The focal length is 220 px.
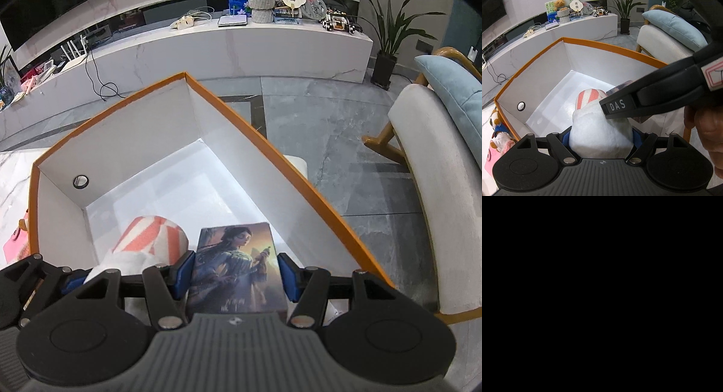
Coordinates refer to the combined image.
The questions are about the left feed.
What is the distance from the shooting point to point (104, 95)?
3.792 feet

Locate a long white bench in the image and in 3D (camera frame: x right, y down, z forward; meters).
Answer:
[241,54], at (0.024, -0.777, 0.994)

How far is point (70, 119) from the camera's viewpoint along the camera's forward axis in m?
1.126

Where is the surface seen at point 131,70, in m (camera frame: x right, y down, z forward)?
(-0.603, -0.764, 1.034)

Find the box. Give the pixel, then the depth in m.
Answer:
[269, 147], 0.160 m

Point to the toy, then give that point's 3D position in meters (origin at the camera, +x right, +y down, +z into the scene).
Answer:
[151,238], at (-0.058, 0.023, 0.144)

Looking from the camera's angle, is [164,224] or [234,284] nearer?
[234,284]

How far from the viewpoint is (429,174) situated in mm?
376

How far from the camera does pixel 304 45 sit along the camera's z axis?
0.915 metres

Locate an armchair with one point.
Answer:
(437, 181)

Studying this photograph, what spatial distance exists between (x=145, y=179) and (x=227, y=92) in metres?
0.924

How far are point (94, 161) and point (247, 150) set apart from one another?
0.194 meters

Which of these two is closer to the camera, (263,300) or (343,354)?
(343,354)

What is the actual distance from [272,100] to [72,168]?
96.9 centimetres

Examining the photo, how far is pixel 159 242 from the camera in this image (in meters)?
0.145

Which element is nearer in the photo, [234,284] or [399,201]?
[234,284]

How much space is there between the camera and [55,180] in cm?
21.6

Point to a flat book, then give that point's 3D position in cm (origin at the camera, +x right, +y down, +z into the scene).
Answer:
(238, 265), at (0.1, 3.3, 11.9)

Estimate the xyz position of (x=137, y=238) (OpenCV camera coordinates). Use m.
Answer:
(-0.066, 0.023, 0.141)

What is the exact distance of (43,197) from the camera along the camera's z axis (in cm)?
18.0

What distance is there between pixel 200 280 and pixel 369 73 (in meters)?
1.590

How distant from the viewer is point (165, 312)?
0.205 ft
